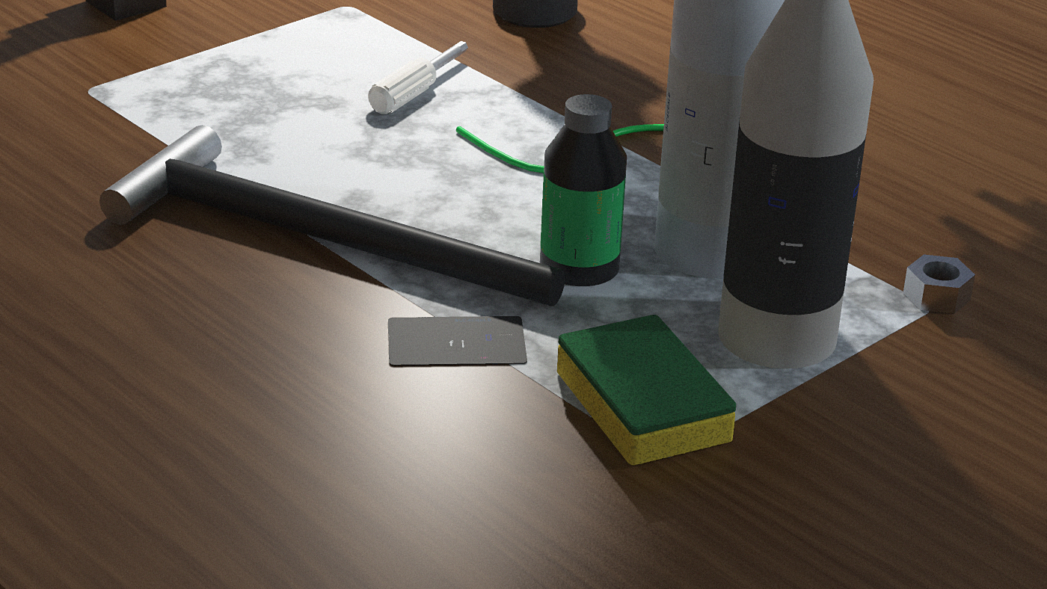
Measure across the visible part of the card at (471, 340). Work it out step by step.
Physical size ~ 8.5 cm
Endpoints: (389, 341), (523, 340)
Apparent size = sqrt((523 - 389)**2 + (341 - 340)**2) = 134 px
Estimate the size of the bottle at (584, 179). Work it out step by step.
Physical size ~ 12.8 cm
Endpoints: (578, 286), (589, 94)
Apparent size = sqrt((589 - 578)**2 + (286 - 94)**2) = 192 px
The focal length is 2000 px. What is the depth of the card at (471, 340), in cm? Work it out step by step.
Depth = focal length * physical size / apparent size = 2000 * 8.5 / 134 = 126.9 cm
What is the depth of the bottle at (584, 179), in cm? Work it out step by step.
Depth = focal length * physical size / apparent size = 2000 * 12.8 / 192 = 133.3 cm
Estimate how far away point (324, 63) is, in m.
1.60
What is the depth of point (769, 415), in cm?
120.9
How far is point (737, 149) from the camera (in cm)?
120.9
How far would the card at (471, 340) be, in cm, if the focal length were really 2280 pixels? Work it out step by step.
Depth = focal length * physical size / apparent size = 2280 * 8.5 / 134 = 144.6 cm
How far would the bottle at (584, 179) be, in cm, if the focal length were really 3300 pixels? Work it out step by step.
Depth = focal length * physical size / apparent size = 3300 * 12.8 / 192 = 220.0 cm
